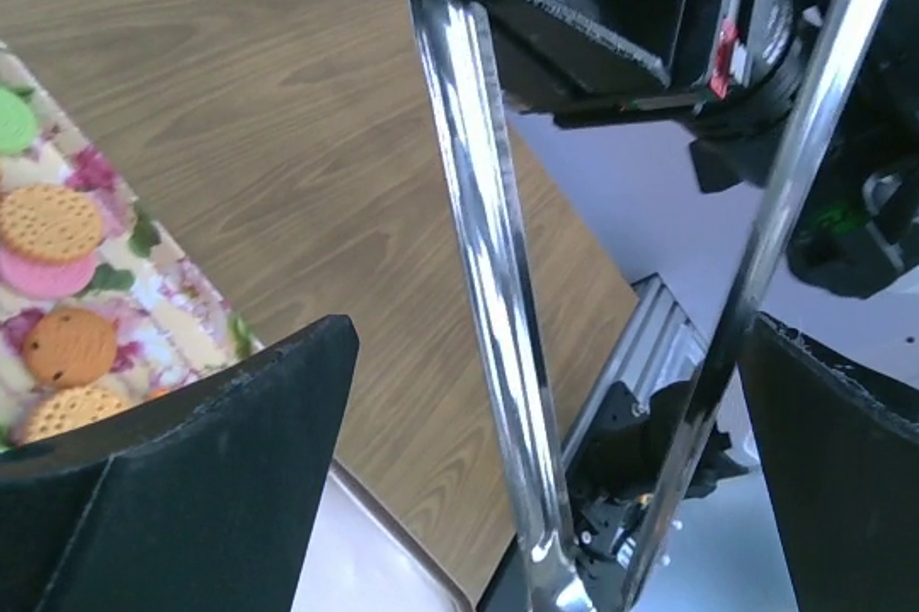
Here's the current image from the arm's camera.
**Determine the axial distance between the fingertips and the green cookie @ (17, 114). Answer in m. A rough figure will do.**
0.22m more.

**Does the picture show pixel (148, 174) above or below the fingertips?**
Pixel (148, 174) appears above the fingertips in the picture.

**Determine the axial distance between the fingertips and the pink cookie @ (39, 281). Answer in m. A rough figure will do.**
0.13m more.

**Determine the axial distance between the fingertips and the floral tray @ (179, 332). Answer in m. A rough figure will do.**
0.13m more.

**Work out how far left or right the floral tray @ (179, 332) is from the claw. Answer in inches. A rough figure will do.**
9in to the left to line up with the floral tray @ (179, 332).

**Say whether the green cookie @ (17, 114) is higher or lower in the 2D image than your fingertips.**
In the 2D image, the green cookie @ (17, 114) appears higher than the fingertips.

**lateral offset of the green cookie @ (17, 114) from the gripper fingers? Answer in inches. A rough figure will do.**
Best guess: 12in to the left.

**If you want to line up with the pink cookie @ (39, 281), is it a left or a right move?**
Left, as far as I can tell.

